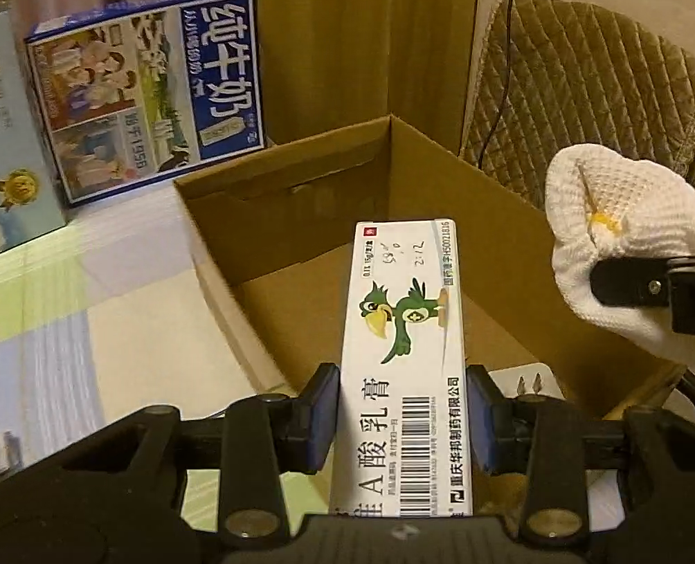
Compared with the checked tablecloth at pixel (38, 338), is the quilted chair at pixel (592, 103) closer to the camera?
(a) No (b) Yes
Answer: a
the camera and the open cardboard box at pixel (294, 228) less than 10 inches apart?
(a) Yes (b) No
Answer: b
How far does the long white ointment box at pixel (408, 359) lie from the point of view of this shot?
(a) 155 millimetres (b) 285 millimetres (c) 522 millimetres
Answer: a
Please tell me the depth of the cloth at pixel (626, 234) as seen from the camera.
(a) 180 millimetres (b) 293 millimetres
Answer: a
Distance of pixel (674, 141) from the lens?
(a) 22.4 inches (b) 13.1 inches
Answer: a
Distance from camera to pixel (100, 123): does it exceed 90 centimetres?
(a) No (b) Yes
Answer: a
